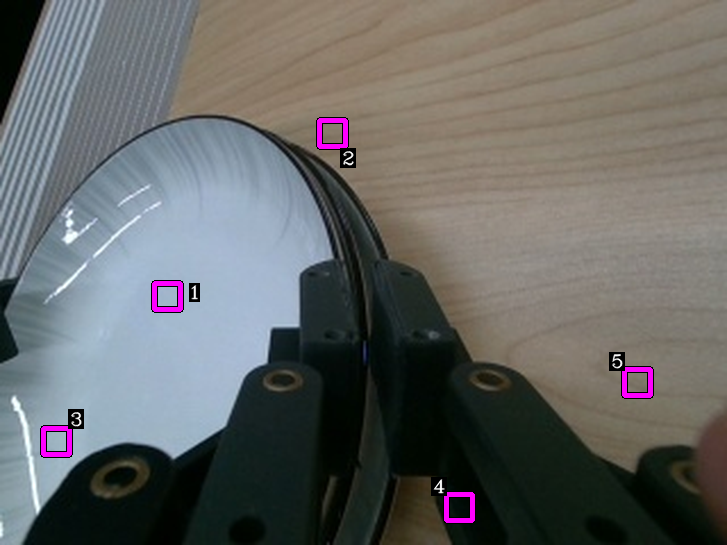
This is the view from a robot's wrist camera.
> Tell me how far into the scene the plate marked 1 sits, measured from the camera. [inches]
About 7.5 inches.
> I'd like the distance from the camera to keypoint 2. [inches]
About 7.6 inches.
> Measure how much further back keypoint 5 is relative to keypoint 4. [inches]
About 1.7 inches.
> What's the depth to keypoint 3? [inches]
About 7.7 inches.
